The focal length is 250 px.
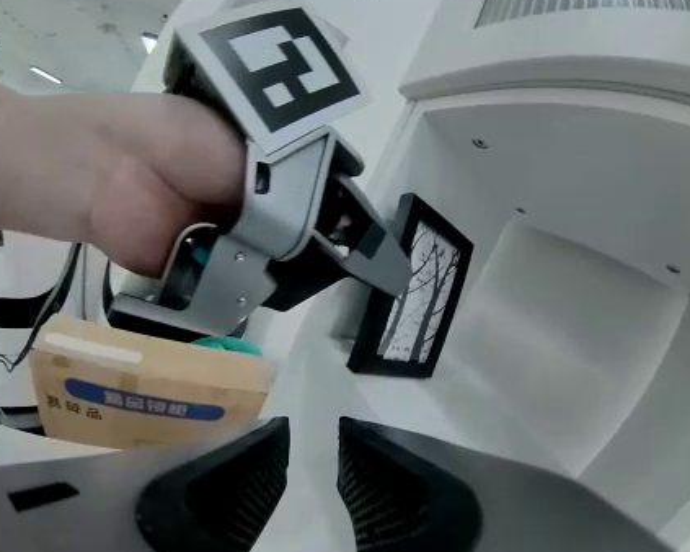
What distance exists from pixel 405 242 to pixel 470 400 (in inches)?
8.23

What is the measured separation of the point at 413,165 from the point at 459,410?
0.244 meters

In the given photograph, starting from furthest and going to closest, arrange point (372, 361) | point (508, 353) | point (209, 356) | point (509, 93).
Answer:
point (209, 356), point (508, 353), point (372, 361), point (509, 93)

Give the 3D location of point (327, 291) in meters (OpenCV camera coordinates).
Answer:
(-0.018, 0.015, 0.246)

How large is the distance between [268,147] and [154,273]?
0.272 feet

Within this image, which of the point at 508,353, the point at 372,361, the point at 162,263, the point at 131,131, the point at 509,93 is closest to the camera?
the point at 131,131

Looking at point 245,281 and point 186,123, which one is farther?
point 245,281

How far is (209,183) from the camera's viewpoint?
9.7 centimetres

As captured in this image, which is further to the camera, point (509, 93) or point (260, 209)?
point (509, 93)

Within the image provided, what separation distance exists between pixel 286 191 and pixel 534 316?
34.6 cm

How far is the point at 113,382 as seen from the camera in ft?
1.220

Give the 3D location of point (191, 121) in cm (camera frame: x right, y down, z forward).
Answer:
(-6.5, -6.9, 8.7)

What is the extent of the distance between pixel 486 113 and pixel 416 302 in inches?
6.64

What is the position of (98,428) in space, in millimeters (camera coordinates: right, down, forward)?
(-602, 377, 367)

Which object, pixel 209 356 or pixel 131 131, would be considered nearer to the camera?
pixel 131 131

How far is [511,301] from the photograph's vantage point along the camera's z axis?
0.319 m

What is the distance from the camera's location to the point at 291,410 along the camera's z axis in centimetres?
26.7

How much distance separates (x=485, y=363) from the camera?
1.058ft

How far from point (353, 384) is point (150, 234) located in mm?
174

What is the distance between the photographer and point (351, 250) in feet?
0.475

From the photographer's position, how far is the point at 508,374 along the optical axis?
0.293 m

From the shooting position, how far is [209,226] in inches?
4.30

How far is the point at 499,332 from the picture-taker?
0.320 m
